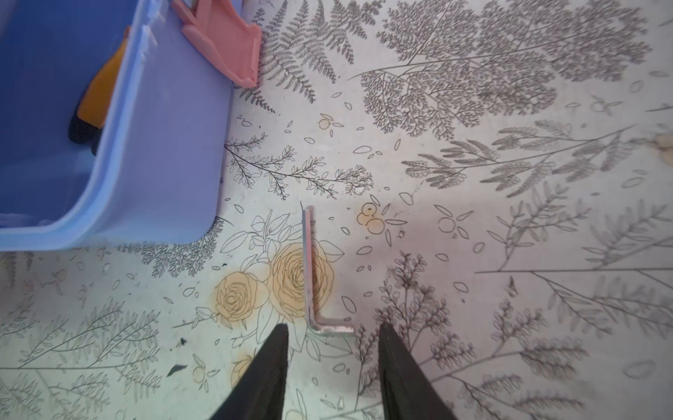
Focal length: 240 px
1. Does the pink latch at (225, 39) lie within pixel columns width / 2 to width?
no
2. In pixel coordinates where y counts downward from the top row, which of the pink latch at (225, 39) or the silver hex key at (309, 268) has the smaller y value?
the pink latch
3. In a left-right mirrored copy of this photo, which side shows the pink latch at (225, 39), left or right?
right
